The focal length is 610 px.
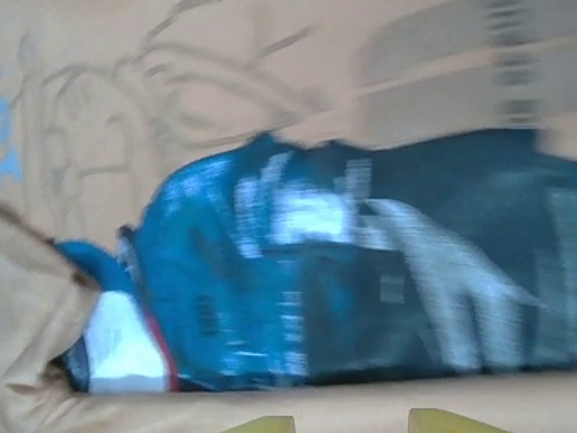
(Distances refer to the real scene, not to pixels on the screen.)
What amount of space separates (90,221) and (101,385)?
0.255ft

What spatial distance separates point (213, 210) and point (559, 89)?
0.131 metres

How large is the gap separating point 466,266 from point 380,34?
7.3 cm

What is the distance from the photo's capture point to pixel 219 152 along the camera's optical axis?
225mm

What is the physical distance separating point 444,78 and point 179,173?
11.5 centimetres

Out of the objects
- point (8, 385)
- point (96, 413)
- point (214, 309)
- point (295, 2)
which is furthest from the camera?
point (8, 385)

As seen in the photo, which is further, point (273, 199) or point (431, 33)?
point (273, 199)

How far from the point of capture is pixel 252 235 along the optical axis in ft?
0.718

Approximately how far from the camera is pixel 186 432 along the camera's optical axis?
0.836ft

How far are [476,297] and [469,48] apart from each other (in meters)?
0.069

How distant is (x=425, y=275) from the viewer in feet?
0.580

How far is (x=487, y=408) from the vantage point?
6.65 inches

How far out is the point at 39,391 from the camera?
0.329 metres

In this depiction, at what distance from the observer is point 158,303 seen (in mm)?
257

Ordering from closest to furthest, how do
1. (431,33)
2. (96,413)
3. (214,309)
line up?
(431,33) < (214,309) < (96,413)

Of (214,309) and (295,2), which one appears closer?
(295,2)

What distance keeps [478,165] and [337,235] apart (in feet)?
0.176

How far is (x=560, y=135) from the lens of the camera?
14.8 centimetres

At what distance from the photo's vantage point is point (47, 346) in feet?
1.043

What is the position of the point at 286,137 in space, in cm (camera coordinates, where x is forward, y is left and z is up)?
(20.5, 0.0, 2.7)

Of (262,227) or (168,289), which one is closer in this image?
(262,227)

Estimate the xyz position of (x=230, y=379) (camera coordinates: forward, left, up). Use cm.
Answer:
(23.5, 2.2, -6.2)

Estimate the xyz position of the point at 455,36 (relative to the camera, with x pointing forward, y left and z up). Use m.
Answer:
(0.163, -0.046, 0.050)
